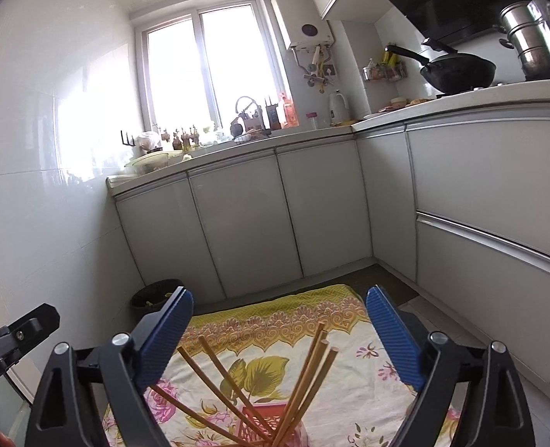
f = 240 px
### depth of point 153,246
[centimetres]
Approximately 104.8 cm.

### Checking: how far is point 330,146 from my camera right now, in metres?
The depth is 1.074 m.

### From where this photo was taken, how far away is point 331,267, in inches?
It's roughly 48.1 in from the lens.

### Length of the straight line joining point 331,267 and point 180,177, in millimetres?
Just about 873 mm.

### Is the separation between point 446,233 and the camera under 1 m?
Yes.

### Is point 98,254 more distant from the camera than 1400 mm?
No.

